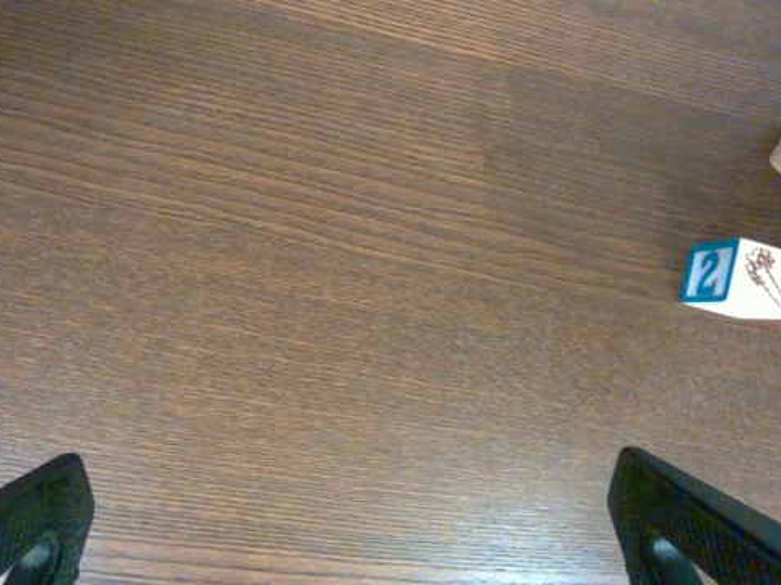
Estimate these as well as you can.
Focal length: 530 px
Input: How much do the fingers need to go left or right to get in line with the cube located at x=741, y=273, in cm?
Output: For the cube located at x=741, y=273: 17.1 cm right.
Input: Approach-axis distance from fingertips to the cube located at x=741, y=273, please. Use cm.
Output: Looks like 14.0 cm.
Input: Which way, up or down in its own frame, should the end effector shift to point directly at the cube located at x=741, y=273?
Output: It's down.
